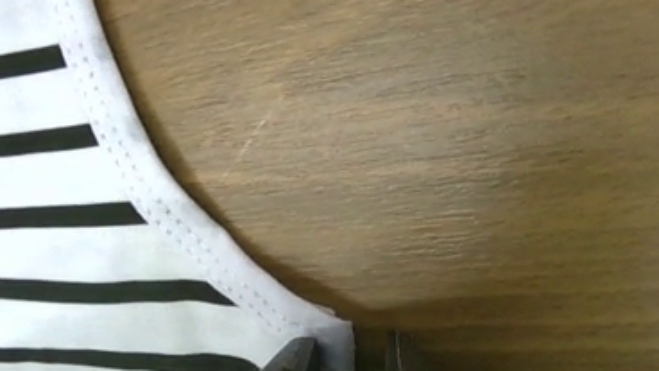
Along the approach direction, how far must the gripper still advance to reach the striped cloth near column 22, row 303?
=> About 2.3 centimetres
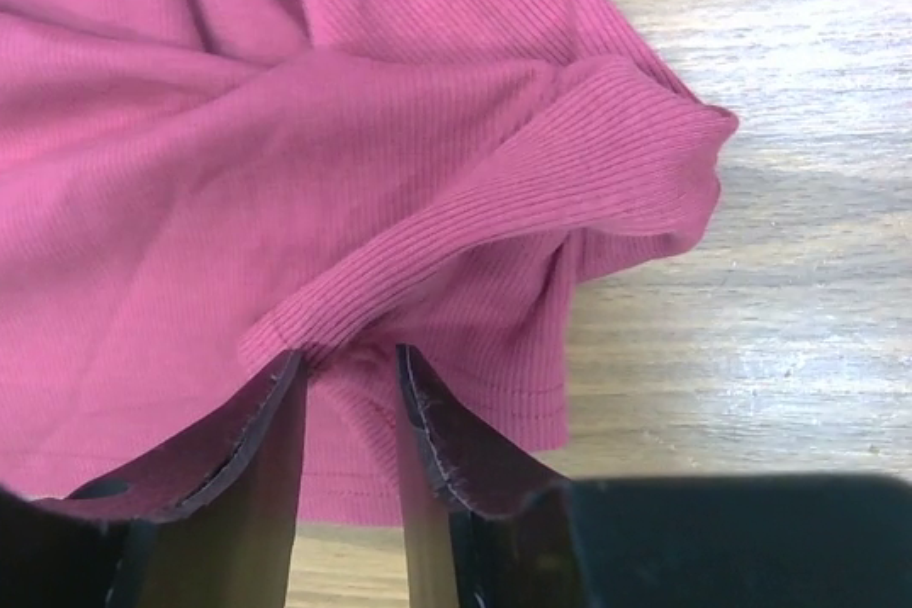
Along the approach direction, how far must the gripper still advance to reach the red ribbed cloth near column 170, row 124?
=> About 3.9 centimetres
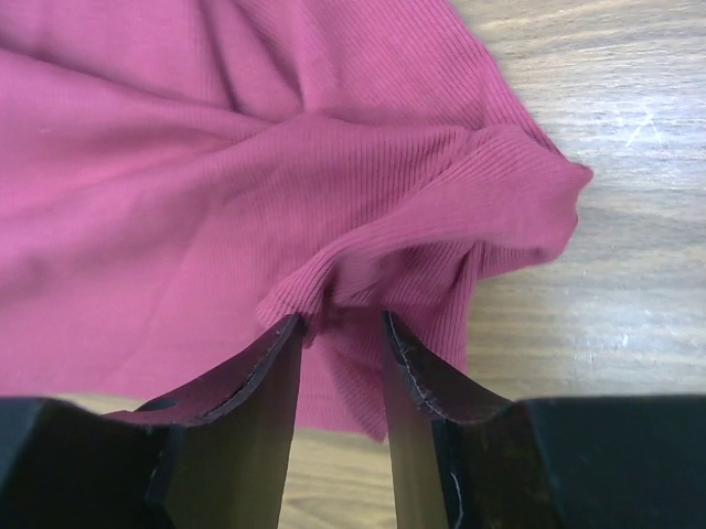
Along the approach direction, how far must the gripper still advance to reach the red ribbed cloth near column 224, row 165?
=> About 3.7 centimetres
